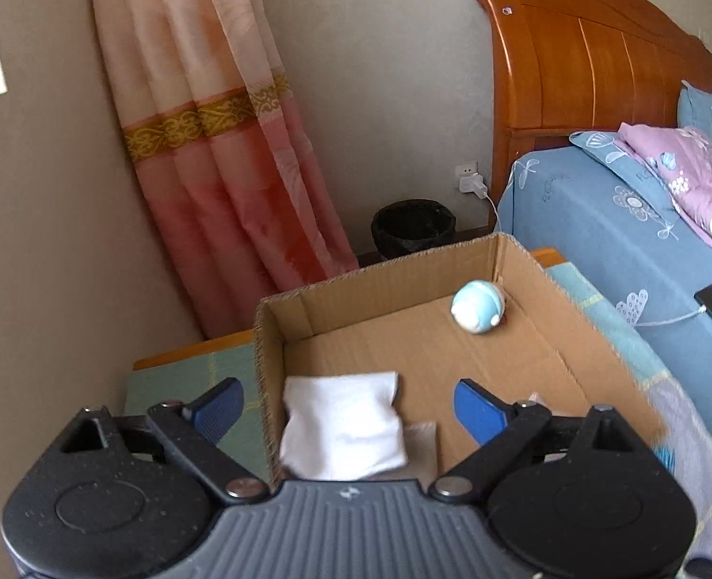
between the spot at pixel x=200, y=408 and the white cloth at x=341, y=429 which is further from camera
The white cloth at x=341, y=429.
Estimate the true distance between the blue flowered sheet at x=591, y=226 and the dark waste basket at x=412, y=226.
~593 mm.
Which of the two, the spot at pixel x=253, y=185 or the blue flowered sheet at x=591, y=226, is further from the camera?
The blue flowered sheet at x=591, y=226.
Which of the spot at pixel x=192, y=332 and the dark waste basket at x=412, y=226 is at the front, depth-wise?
The spot at pixel x=192, y=332.
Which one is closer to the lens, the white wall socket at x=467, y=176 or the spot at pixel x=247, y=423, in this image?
The spot at pixel x=247, y=423.
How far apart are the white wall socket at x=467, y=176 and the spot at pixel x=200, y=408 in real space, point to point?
~1225 mm.
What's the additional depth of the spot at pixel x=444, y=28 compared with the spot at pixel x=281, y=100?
~189 mm.
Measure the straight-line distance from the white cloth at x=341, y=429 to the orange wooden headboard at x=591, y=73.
~1269 mm.
